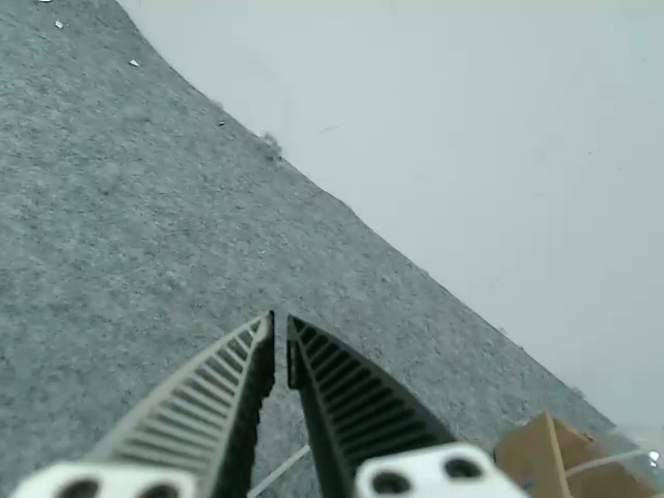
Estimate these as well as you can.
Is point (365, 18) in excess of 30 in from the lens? no
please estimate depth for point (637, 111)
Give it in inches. Around 15 in.
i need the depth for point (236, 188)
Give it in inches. Close to 14 in.
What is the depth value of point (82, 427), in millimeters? That's 180 mm.
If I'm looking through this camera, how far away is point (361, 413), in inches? 4 in.
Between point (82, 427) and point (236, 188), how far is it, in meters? Just about 0.20 m.
